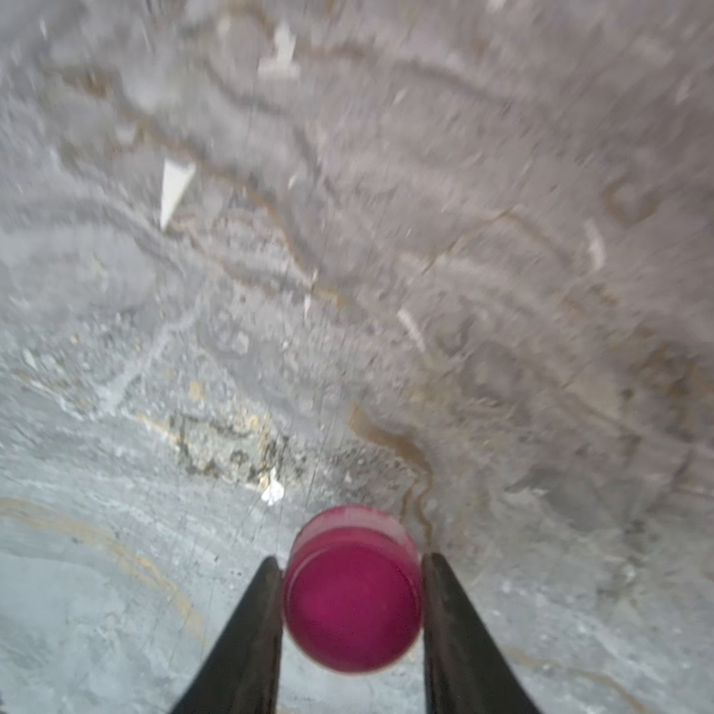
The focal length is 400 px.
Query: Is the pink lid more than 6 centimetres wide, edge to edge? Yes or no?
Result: no
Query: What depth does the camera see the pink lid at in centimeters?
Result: 8.3 centimetres
